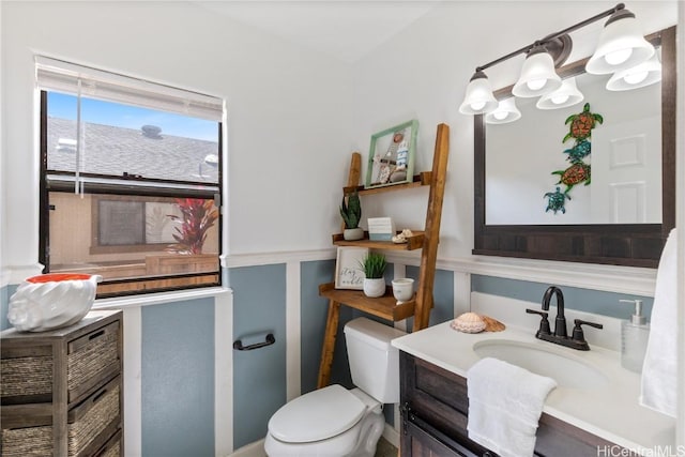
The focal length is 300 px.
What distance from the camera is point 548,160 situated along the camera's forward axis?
110cm

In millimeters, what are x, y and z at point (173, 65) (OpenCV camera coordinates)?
(-784, -757, 1396)

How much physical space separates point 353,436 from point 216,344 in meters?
0.77

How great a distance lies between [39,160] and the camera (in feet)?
3.85

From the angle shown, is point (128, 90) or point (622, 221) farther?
point (128, 90)

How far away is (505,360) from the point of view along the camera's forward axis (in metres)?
1.08

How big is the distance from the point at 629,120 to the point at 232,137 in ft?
5.16

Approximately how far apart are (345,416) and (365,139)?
151 cm

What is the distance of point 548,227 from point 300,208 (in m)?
1.21

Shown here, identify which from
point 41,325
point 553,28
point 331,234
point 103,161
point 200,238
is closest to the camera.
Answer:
point 41,325

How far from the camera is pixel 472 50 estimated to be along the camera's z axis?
52.9 inches

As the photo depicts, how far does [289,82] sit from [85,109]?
97 centimetres

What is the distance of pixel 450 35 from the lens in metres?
1.43

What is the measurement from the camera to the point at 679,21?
1.18ft

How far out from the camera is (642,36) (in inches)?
32.5

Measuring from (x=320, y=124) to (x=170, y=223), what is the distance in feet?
3.32

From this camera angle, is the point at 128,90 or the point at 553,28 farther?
the point at 128,90

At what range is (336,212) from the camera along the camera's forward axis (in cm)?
191

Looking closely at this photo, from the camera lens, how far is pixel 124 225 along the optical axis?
4.56ft

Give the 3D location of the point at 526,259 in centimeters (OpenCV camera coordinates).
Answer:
(71, 12, 116)

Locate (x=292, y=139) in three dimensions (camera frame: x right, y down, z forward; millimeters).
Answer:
(-289, -516, 1743)

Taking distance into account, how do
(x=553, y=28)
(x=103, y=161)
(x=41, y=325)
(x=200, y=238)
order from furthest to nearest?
1. (x=200, y=238)
2. (x=103, y=161)
3. (x=553, y=28)
4. (x=41, y=325)

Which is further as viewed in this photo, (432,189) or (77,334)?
(432,189)
